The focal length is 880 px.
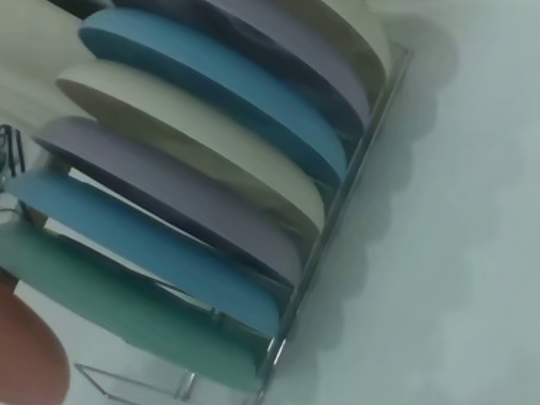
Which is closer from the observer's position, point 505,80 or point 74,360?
point 505,80

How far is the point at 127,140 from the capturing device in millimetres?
471

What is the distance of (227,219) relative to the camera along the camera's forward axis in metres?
0.481

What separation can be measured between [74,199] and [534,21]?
0.296m

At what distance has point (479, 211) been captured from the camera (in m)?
0.512

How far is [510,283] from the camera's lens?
0.474 meters

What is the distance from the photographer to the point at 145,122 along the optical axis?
0.482 metres

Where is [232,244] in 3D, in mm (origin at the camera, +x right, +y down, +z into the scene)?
(-20, 23, 479)

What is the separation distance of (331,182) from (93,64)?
16.0 cm

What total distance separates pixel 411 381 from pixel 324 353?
8.0 centimetres

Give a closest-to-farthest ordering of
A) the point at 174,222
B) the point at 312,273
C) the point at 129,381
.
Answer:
the point at 174,222, the point at 312,273, the point at 129,381

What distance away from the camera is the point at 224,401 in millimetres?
621

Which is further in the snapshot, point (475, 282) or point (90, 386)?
point (90, 386)

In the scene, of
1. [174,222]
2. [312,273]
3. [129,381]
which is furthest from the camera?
[129,381]

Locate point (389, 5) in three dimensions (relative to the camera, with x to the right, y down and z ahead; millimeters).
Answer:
(89, -146, 666)

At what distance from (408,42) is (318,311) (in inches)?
7.91

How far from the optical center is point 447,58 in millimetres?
592

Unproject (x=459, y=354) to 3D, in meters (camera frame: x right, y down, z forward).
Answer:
(0.104, 0.083, 0.479)

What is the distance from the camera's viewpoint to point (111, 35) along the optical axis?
1.553 feet

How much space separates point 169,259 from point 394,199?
180 millimetres

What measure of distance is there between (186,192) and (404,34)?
0.816ft

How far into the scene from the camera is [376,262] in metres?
0.561

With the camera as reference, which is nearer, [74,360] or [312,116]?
[312,116]
